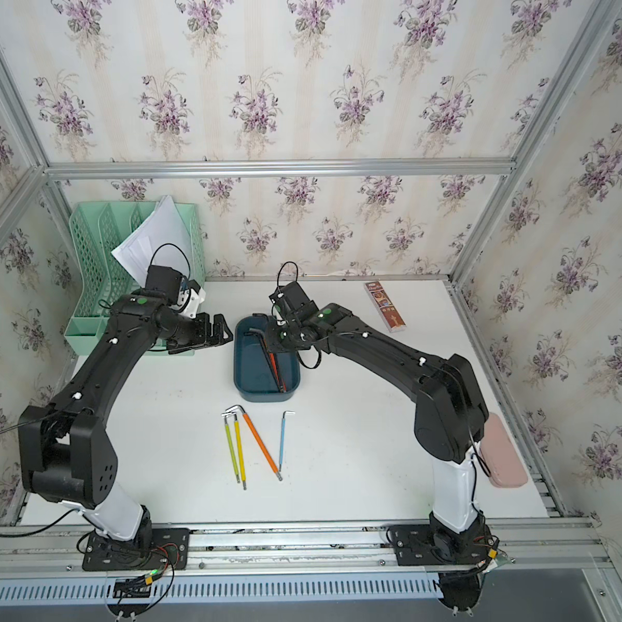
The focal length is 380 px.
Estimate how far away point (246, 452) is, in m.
0.88
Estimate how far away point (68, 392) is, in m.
0.47
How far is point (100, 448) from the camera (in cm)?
45.3
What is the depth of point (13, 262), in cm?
88.0
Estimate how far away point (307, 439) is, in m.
0.90
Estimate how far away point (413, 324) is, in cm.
109.5
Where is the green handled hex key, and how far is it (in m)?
(224, 416), 0.926 m
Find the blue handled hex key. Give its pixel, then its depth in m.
(283, 421), 0.922 m
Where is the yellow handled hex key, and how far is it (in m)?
(239, 441), 0.887 m
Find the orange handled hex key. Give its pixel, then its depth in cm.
(248, 420), 92.1 cm
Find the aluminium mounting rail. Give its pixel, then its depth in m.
(257, 552), 0.759 m
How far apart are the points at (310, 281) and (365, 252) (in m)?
0.20
